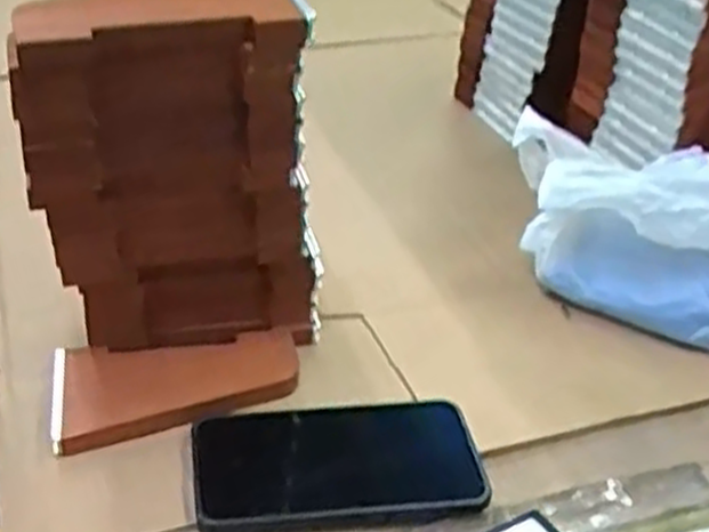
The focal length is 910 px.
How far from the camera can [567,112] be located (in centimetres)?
83.3

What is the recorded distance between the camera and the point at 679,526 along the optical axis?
0.53 m

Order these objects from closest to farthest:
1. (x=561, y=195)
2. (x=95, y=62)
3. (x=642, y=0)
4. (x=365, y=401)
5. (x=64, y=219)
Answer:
(x=95, y=62)
(x=64, y=219)
(x=365, y=401)
(x=561, y=195)
(x=642, y=0)

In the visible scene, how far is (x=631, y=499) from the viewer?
1.774ft

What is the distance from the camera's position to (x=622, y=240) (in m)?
0.67

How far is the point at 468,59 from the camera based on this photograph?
0.94m

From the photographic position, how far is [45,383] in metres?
0.57

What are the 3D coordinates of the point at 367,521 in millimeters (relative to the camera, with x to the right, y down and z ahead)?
(6, 139, 506)

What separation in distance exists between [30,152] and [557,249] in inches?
15.29

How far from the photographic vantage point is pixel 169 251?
0.55 m

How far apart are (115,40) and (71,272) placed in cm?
16.6

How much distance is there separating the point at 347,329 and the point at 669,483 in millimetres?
222

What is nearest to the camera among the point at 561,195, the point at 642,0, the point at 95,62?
the point at 95,62

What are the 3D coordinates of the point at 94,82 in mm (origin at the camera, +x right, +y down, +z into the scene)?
(-128, -90, 432)

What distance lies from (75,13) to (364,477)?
30.0 cm

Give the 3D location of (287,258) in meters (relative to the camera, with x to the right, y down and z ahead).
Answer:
(-0.044, -0.005, 0.579)

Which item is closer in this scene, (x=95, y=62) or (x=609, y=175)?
(x=95, y=62)

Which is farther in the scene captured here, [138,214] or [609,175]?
[609,175]

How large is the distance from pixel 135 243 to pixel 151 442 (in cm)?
11.9

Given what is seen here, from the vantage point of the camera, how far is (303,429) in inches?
21.67

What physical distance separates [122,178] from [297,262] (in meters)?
0.14

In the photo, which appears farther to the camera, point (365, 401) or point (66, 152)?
point (365, 401)

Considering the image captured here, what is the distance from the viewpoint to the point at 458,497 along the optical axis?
0.52m
